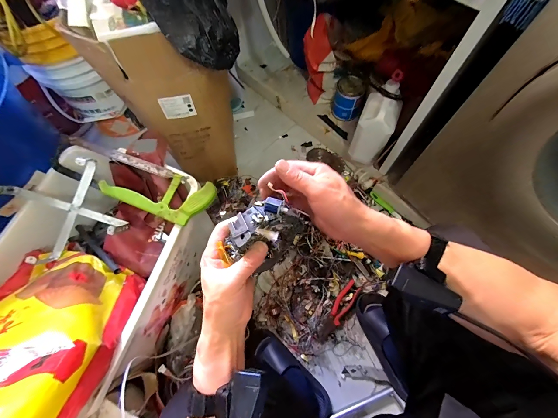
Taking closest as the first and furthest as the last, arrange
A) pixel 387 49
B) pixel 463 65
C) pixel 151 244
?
pixel 463 65
pixel 151 244
pixel 387 49

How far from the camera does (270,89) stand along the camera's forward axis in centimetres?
105.9

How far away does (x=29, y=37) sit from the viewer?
2.085ft

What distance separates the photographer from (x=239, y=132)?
3.468 feet

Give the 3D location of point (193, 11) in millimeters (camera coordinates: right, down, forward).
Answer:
(-166, -383, 485)

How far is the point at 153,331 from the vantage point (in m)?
0.594

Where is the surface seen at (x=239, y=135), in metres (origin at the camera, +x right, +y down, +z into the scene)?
(-0.165, -0.308, 1.052)

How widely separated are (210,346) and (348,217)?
0.717ft

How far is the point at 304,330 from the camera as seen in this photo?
0.753 metres

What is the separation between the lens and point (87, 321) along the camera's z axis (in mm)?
438

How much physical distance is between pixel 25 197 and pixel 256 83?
2.942ft

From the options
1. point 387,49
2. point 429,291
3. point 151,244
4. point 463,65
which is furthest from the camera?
point 387,49

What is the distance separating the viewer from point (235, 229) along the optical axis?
30.5 centimetres

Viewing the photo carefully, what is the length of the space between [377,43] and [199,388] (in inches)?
38.00

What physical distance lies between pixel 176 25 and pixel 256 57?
2.165 feet

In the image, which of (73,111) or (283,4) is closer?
(283,4)

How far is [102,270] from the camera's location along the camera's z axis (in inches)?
22.37

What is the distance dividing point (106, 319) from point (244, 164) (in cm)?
68.3

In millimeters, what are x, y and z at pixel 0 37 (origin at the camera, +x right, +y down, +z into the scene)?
(-698, -431, 625)

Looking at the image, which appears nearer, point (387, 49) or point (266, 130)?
point (387, 49)

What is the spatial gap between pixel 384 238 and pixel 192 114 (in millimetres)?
589

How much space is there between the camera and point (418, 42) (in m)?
0.721
